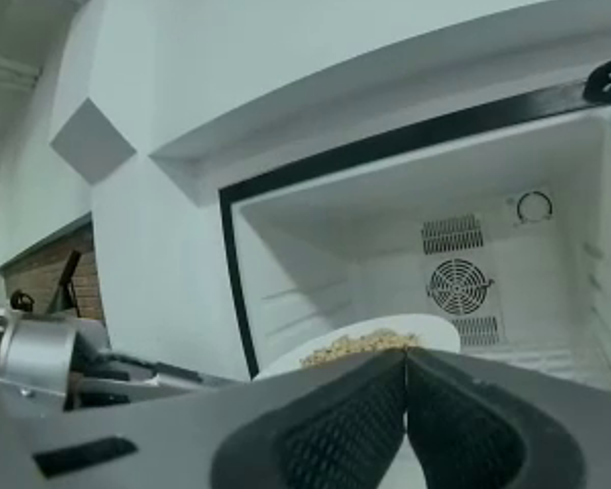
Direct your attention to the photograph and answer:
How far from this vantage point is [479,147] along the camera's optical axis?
0.617 feet

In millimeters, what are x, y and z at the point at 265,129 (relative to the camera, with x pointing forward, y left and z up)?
(792, 113, 294)

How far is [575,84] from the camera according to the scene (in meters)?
0.130

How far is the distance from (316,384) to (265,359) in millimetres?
288

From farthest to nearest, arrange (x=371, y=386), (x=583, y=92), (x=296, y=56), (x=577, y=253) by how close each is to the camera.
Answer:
(x=296, y=56), (x=577, y=253), (x=583, y=92), (x=371, y=386)

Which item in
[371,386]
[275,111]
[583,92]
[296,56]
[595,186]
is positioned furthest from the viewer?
[275,111]

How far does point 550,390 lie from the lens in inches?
2.48

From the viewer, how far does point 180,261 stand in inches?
36.26

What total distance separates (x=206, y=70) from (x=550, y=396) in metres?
0.847

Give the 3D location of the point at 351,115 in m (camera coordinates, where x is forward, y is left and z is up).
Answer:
(0.652, -0.092, 0.290)

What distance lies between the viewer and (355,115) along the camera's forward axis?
2.116 ft

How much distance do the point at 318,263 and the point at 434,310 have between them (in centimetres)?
18.1

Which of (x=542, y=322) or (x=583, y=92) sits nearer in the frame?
(x=583, y=92)

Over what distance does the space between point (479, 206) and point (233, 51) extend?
0.633 m

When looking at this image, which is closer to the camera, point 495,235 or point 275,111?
point 495,235

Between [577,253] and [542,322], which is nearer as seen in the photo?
[577,253]

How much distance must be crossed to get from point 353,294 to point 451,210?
0.205m

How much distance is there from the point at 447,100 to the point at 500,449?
2.028 feet

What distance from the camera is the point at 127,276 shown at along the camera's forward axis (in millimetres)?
835

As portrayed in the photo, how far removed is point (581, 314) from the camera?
0.934 feet

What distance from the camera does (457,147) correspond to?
192mm

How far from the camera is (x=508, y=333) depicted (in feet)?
1.156

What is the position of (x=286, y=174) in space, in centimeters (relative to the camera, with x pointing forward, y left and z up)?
(30.0, 2.0, 6.7)
